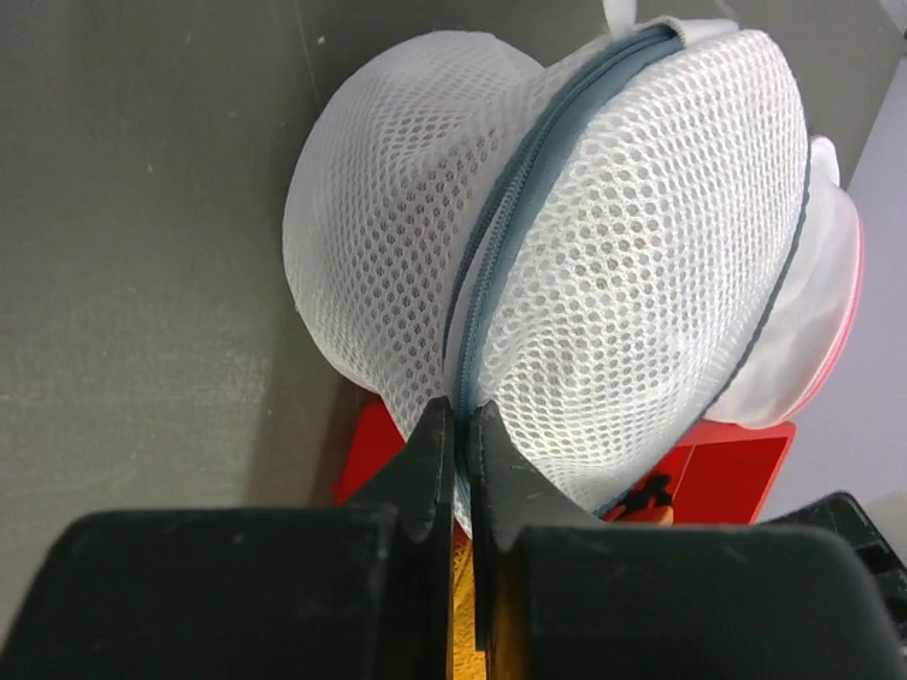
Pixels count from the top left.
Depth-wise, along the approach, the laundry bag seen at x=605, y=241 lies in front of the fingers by 2.1 cm.
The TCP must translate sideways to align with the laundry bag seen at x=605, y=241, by 3.3 cm right.
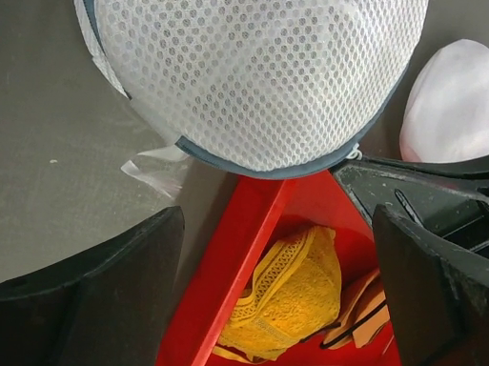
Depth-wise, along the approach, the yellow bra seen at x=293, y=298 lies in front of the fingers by 4.9 cm.
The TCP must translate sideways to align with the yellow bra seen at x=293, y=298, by 1.7 cm right.
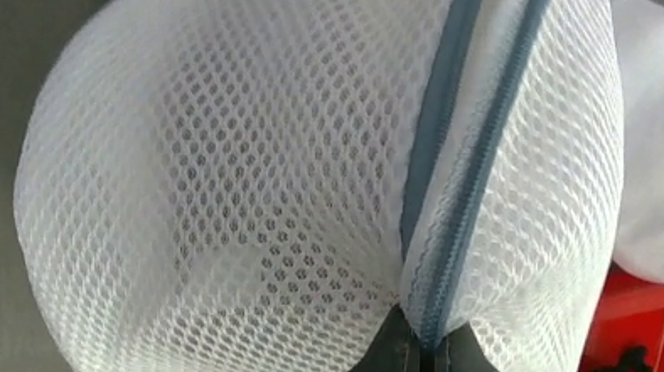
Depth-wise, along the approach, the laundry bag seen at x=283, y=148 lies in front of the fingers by 2.1 cm.
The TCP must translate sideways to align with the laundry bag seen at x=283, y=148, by 3.1 cm left.
